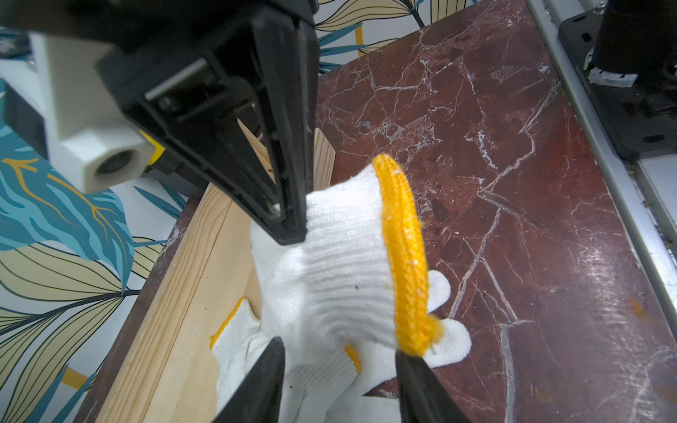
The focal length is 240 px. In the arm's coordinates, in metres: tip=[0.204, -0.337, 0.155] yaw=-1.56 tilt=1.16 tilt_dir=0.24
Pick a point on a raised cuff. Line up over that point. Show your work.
Raised cuff: at (399, 257)
Spot straight below the gripper: (418, 371)
Gap right in the image ~ 0.034 m (as if seen from straight overhead; perspective puts the point's pixel left of the landing spot)
Gap up in the image ~ 0.018 m
Image right, in the arm's axes = (cos(yaw), sin(yaw)) = (cos(-1.56), sin(-1.56)) = (0.011, -1.000)
Image up, in the arm's axes = (-sin(yaw), cos(yaw)) = (1.000, 0.011)
Move = gap right * image right + gap up * image up = 0.034 * (0.011, -1.000) + 0.018 * (1.000, 0.011) = (0.018, -0.034) m
New position = tip + move = (0.204, -0.337) + (0.018, -0.034) = (0.222, -0.371) m
Distance to move = sqrt(0.018**2 + (-0.034)**2) = 0.038 m
Already lined up (within 0.02 m)? 0.038 >= 0.02, so no
